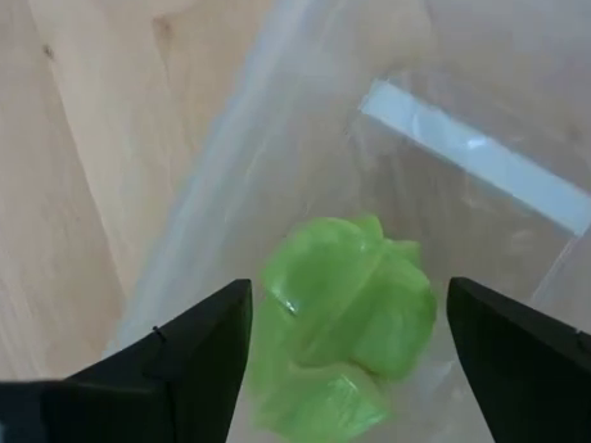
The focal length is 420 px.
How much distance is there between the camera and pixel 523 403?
2.83 inches

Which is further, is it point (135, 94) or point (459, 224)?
point (135, 94)

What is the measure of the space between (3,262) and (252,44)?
141mm

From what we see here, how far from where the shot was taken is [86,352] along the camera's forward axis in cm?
17.6

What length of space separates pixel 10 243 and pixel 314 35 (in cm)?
15.1

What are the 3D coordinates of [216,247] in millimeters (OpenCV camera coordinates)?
(-30, 10, 158)

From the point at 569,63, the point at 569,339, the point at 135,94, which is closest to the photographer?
the point at 569,339

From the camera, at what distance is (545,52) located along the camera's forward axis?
126 millimetres

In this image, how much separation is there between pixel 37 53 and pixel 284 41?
0.101 metres

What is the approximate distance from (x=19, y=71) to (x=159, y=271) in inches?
3.91

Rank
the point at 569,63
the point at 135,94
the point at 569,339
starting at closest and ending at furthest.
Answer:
1. the point at 569,339
2. the point at 569,63
3. the point at 135,94

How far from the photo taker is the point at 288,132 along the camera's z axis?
0.147 m

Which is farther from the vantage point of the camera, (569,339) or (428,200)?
(428,200)

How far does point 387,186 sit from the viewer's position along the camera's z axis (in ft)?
0.462

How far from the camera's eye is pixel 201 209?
6.20 inches

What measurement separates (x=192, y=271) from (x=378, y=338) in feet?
0.268

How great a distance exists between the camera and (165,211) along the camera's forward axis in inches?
6.34

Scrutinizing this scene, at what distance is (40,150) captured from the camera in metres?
0.171

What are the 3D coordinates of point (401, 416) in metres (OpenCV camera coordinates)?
(0.038, 0.069, 0.145)

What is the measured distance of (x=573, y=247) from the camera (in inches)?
5.05

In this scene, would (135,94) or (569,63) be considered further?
(135,94)

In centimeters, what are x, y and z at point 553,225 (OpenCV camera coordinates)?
(8.2, 0.1, 12.9)
